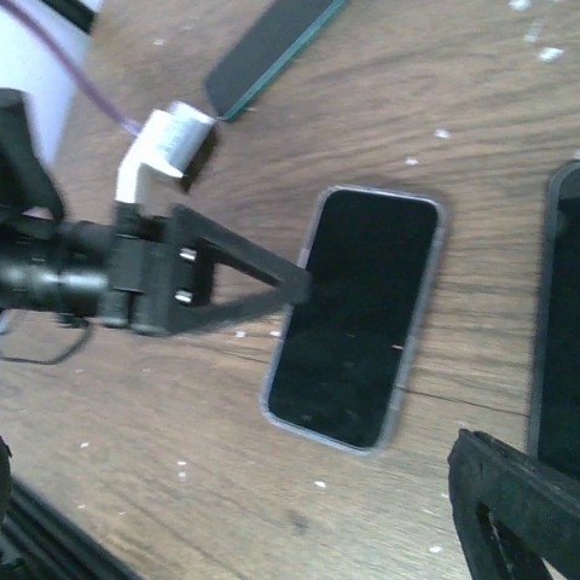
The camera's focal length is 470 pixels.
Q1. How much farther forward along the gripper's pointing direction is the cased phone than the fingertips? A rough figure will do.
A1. 181 mm

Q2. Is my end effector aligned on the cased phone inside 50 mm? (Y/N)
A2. N

